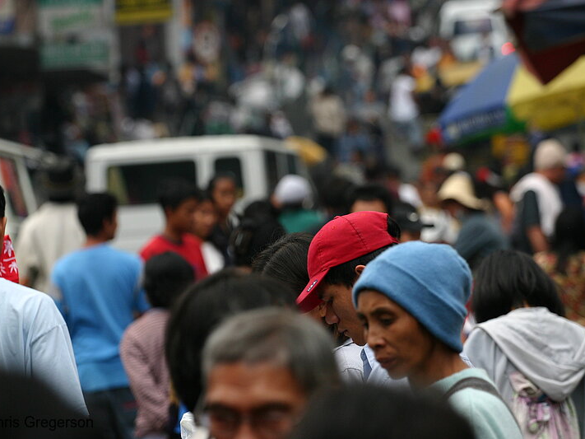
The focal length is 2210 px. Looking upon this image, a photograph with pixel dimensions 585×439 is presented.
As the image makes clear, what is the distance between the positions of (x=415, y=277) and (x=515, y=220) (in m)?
13.8

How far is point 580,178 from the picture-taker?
23080 millimetres

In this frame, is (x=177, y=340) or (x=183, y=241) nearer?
(x=177, y=340)

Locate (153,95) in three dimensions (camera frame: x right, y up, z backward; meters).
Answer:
(-3.09, 2.76, -49.06)

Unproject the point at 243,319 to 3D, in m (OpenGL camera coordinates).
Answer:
(-0.10, -0.20, -4.38)

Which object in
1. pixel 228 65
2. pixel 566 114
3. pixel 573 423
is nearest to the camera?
pixel 573 423

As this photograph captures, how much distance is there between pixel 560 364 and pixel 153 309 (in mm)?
4269

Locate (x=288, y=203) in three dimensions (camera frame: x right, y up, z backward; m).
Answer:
(-0.03, 0.12, -16.44)

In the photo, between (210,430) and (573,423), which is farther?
(573,423)

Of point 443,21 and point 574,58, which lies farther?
point 443,21

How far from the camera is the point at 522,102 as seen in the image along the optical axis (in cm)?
2266

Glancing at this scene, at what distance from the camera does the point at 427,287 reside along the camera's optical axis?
5735 mm

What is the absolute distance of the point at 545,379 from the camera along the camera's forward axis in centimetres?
836

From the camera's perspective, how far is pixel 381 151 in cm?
4747

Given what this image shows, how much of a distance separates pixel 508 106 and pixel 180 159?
3771 mm

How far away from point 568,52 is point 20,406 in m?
12.7

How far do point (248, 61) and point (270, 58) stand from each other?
126 inches

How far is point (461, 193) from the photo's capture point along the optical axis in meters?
17.4

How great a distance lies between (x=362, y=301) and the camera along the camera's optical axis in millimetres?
5762

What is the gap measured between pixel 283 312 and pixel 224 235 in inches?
500

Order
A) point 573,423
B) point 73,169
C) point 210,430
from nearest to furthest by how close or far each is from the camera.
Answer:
point 210,430 < point 573,423 < point 73,169

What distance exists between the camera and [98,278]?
13093mm

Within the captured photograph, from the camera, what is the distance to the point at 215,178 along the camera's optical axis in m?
18.3
